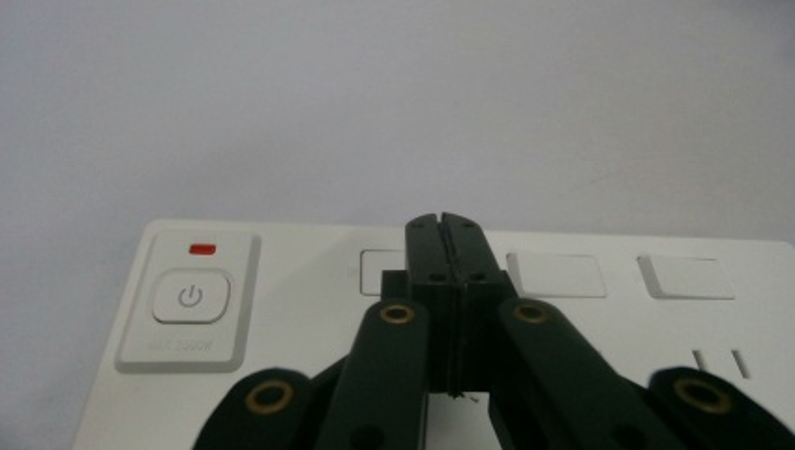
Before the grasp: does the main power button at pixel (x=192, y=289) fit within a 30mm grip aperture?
yes

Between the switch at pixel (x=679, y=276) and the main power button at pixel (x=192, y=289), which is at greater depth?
the switch

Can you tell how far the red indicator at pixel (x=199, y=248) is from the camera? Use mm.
about 110mm

